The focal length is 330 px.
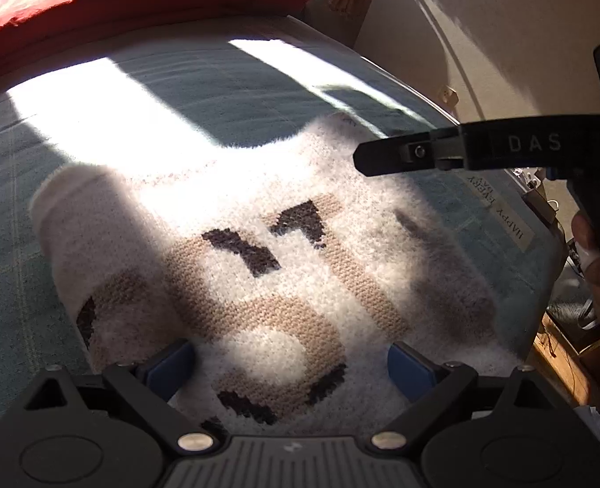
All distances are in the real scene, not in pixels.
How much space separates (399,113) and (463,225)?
0.260m

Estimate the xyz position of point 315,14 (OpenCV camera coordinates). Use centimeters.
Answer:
(11.4, -153.2, 181.5)

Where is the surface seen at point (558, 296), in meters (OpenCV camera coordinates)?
(1.153, 0.208, 1.123)

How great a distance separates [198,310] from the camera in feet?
0.490

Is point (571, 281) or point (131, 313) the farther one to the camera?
point (571, 281)

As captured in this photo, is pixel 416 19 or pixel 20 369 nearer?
pixel 20 369

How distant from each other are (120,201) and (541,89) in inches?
64.87

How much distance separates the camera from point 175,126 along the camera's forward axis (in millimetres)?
338

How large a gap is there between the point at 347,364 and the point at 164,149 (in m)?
0.275

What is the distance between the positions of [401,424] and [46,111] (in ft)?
1.615

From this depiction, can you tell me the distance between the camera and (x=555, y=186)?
120.9cm

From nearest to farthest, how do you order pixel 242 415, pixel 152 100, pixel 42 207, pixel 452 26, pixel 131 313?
pixel 242 415 → pixel 131 313 → pixel 42 207 → pixel 152 100 → pixel 452 26

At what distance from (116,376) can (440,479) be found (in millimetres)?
91

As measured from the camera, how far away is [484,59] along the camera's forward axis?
48.16 inches

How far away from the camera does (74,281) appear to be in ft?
0.483

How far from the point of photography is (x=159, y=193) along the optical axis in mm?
187

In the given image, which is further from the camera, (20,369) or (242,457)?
(20,369)

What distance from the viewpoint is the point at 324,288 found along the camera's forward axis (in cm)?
17.0

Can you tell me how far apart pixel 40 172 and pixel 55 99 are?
0.565 ft

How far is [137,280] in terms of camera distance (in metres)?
0.150

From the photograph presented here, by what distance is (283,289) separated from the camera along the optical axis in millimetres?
164

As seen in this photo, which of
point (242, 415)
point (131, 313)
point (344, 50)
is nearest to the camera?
point (242, 415)

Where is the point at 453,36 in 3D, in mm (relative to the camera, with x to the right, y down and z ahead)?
(761, -1045, 1279)
